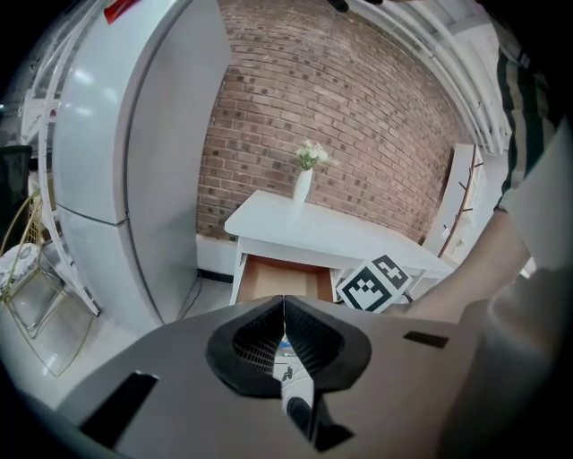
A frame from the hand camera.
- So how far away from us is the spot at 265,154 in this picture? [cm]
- About 72.6 cm.
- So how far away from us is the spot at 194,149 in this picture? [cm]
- About 53.6 cm.
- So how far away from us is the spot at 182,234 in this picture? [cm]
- About 63.1 cm.
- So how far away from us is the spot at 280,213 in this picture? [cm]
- About 46.6 cm.
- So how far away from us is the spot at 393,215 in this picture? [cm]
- About 100.5 cm.
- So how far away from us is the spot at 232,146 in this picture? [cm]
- About 68.3 cm.
